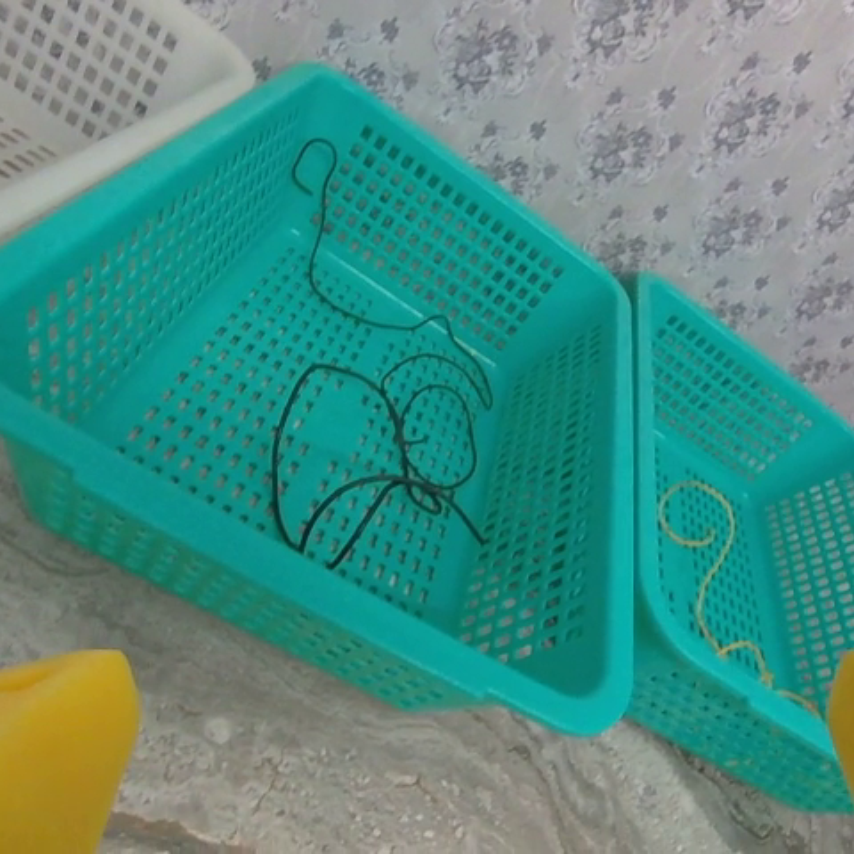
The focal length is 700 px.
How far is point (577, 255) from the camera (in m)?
0.49
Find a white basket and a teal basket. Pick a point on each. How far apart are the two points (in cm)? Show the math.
White basket: at (25, 98), depth ≈ 39.8 cm
Teal basket: at (136, 342), depth ≈ 32.5 cm
Offset in the image plane ≈ 18.0 cm
Depth offset = 39.8 - 32.5 = 7.3 cm
Straight-line distance = sqrt(offset in the image plane^2 + depth offset^2) = sqrt(18.0^2 + 7.3^2) = 19.4 cm
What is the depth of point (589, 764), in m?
0.36
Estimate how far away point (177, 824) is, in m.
0.24
